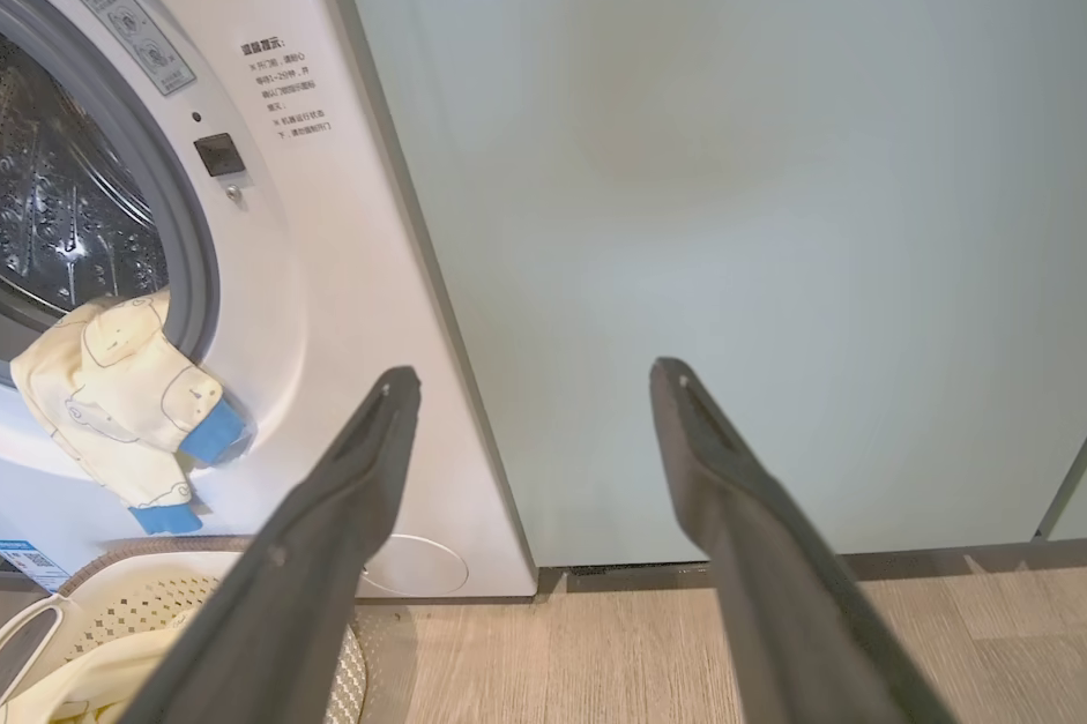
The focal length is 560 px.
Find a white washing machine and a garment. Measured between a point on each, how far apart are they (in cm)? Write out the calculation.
White washing machine: pixel (105, 179), depth ≈ 42.7 cm
Garment: pixel (126, 404), depth ≈ 42.7 cm
Difference in the image plane ≈ 17.6 cm
Depth difference = 42.7 − 42.7 = 0.0 cm
Distance = √(difference in the image plane² + depth difference²) = √(17.6² + 0.0²) = 17.6 cm
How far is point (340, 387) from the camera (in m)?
0.398
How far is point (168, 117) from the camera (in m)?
0.310
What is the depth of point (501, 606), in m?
0.576
